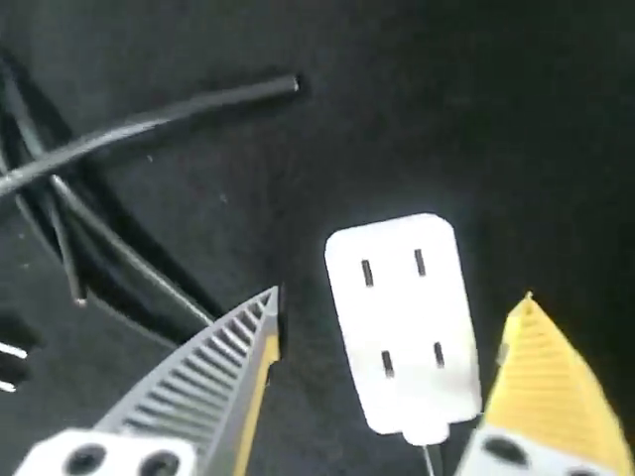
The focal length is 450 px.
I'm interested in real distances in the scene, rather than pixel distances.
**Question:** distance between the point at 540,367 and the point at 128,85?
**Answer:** 0.123 meters

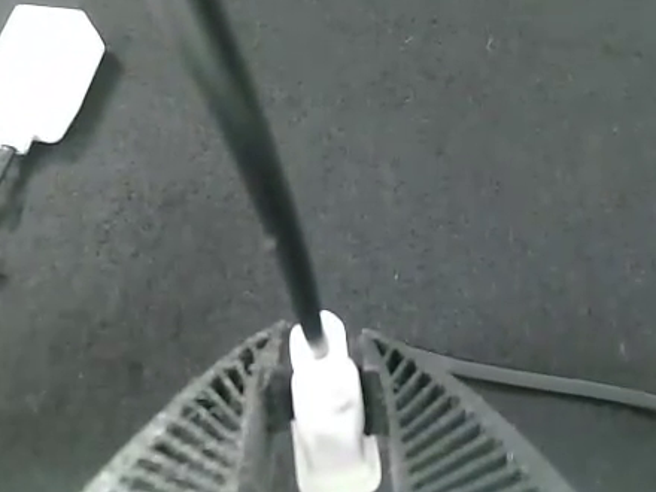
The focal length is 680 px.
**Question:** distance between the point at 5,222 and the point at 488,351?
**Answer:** 0.170 meters

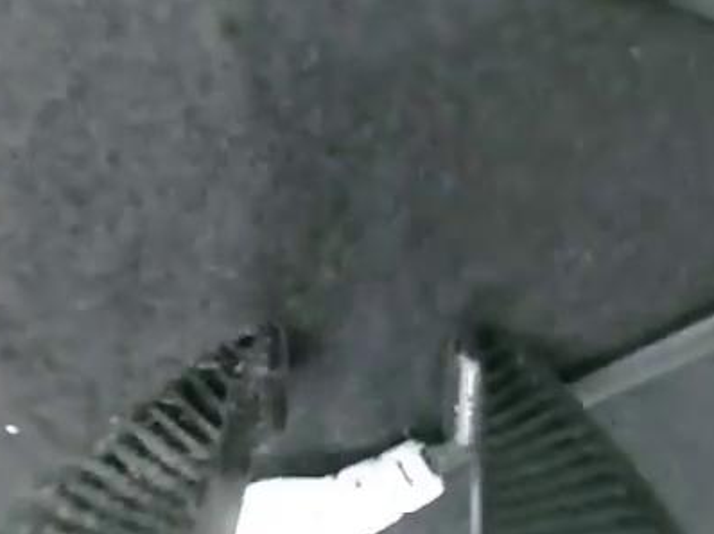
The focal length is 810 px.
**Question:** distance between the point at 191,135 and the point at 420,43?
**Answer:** 0.031 meters

